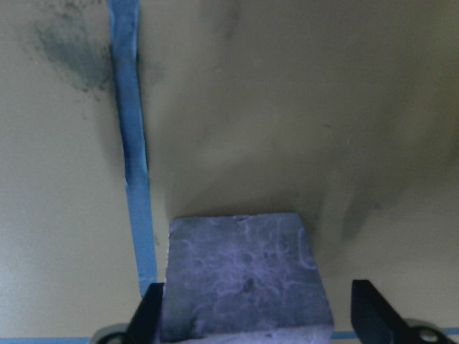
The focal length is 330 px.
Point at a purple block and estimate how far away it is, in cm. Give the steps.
Location: (244, 284)
Endpoints: (166, 278), (320, 278)
Apparent size = 320 - 166 = 154 px
True size: about 5.8 cm
Distance = focal length * true size / apparent size = 330 * 5.8 / 154 = 12.4 cm
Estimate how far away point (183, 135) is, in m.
0.135
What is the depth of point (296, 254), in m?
0.134
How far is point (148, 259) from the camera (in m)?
0.174
